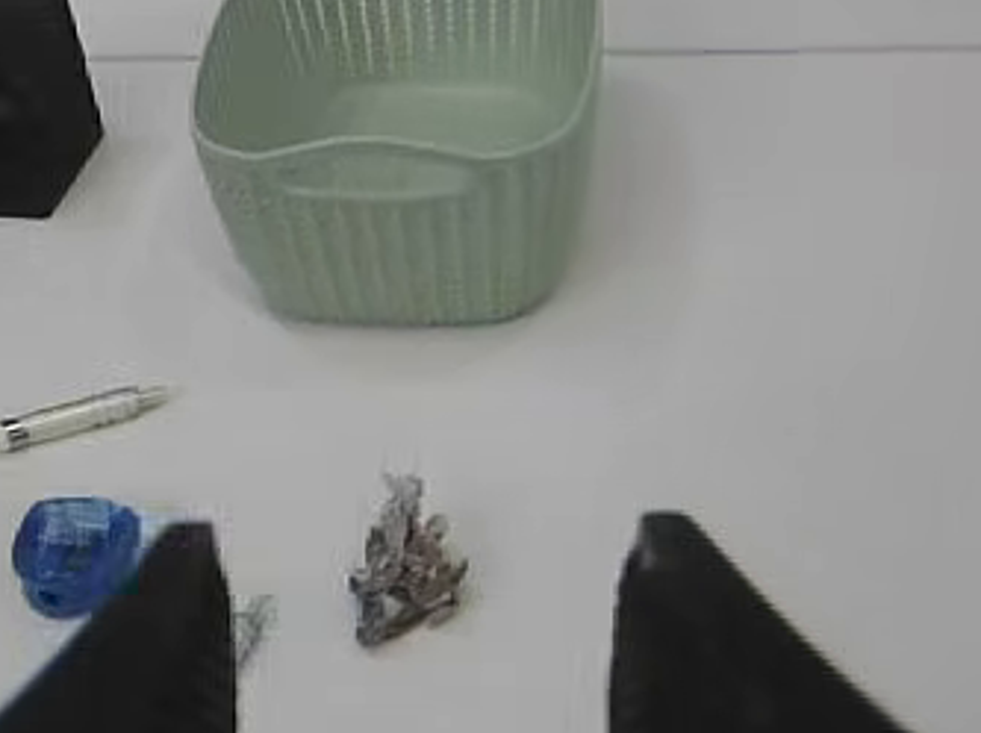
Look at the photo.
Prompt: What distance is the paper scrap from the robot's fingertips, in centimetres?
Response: approx. 35.0 cm

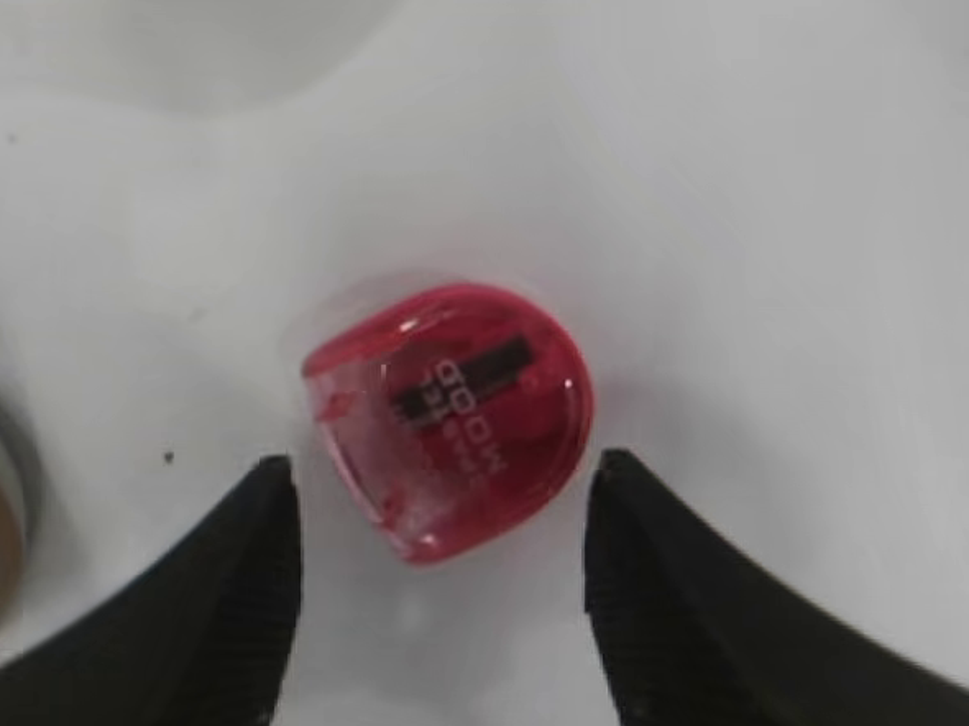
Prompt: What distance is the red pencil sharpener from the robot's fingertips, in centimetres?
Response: approx. 1.1 cm

